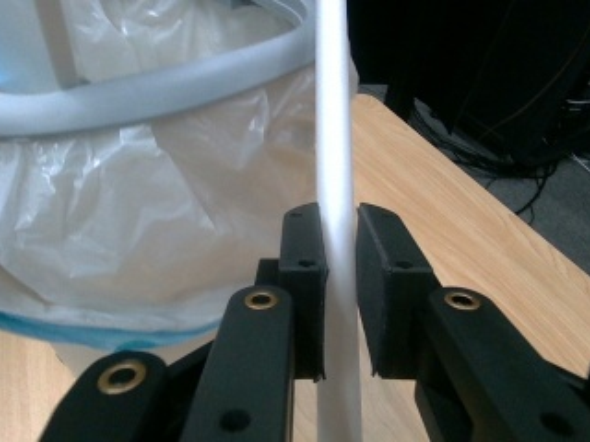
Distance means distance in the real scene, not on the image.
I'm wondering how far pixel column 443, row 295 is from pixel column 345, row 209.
about 3.9 centimeters
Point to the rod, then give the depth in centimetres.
column 332, row 111, 11.8 centimeters
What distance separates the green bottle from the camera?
The camera can't see the green bottle from here.
